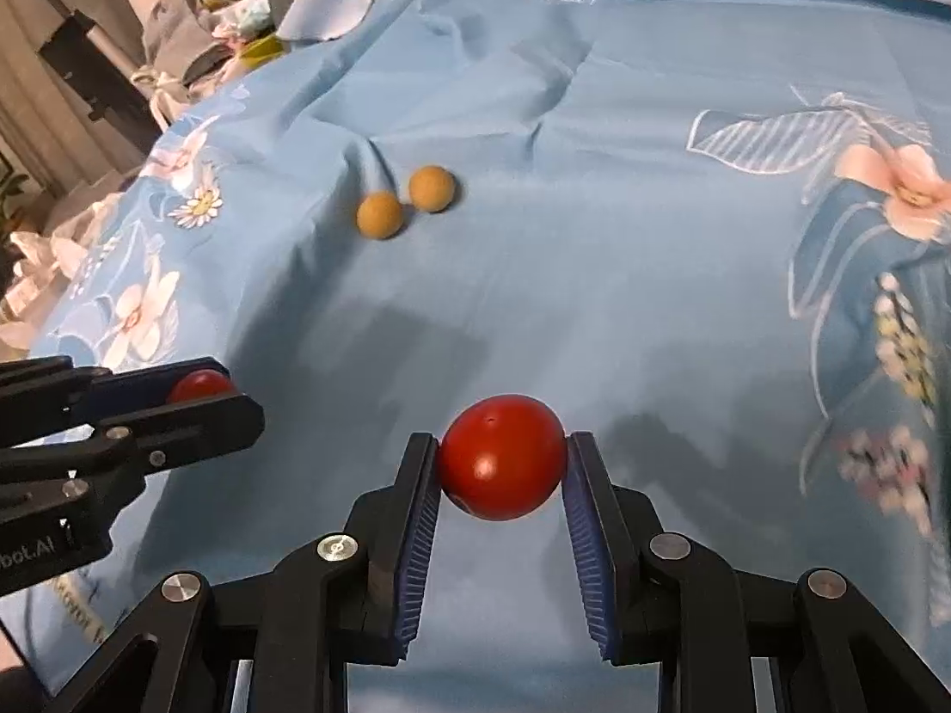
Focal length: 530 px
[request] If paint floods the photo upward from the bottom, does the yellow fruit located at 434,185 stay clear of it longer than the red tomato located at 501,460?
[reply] Yes.
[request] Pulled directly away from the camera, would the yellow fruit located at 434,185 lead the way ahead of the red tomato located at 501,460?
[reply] Yes.
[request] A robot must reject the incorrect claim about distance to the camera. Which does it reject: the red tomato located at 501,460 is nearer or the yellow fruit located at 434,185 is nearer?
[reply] The yellow fruit is nearer.
